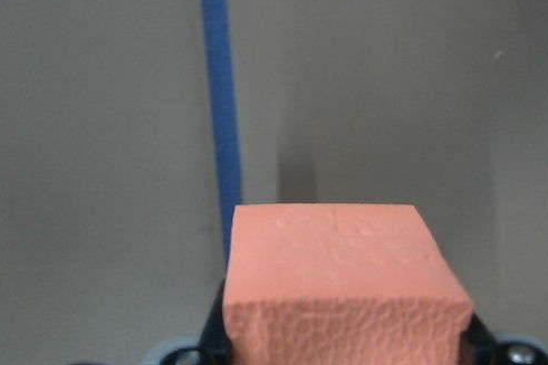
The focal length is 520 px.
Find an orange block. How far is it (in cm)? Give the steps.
Position in the image: (344, 295)
Opposite edges: (224, 294), (465, 294)
Size in the image = 465 - 224 = 241 px
Physical size ≈ 5.4 cm
Depth = focal length · physical size / size in the image = 520 · 5.4 / 241 = 11.7 cm
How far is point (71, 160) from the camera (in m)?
0.203
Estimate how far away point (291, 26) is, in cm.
19.6
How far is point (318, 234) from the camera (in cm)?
14.1
